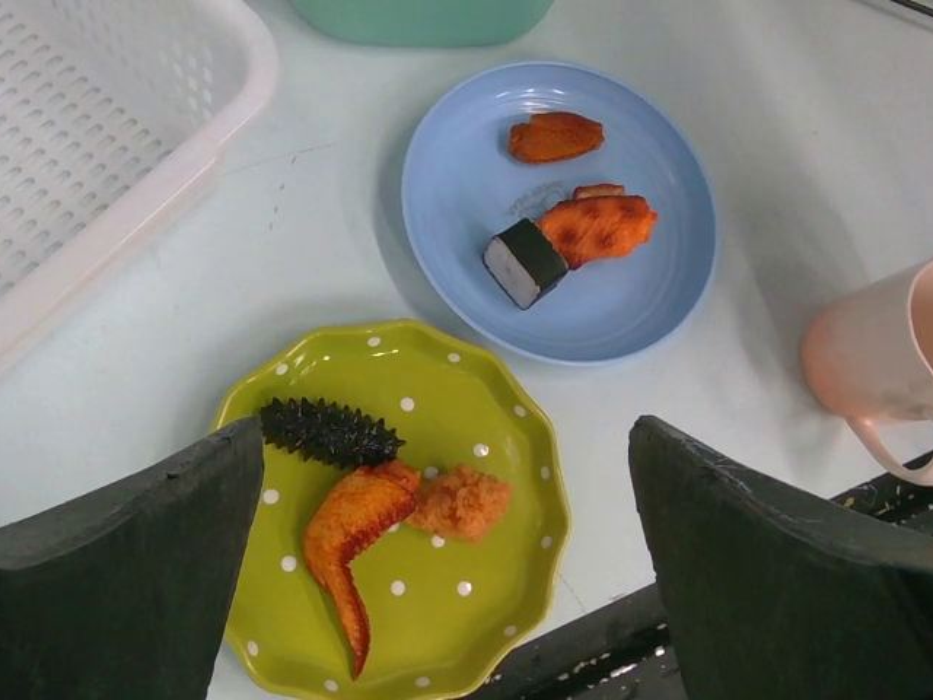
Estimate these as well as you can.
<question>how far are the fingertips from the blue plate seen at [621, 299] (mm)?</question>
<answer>271</answer>
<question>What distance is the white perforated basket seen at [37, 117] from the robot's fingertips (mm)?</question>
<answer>342</answer>
